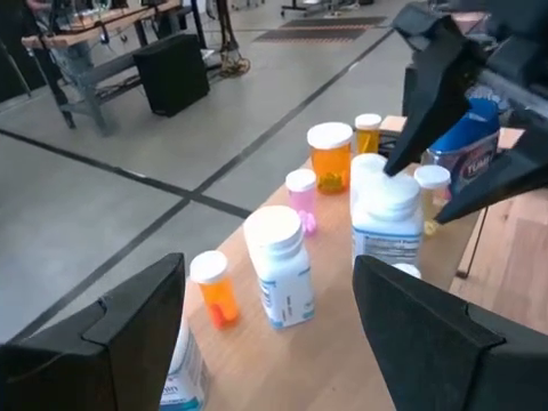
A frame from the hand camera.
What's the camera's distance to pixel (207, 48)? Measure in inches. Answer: 153.7 inches.
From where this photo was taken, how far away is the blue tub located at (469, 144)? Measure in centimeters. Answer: 32.6 centimeters.
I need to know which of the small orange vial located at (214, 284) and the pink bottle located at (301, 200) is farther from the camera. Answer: The pink bottle.
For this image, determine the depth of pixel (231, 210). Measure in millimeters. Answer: 1994 millimeters.
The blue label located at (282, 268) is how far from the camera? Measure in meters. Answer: 0.244 meters.
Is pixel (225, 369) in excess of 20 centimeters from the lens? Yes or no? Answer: Yes.
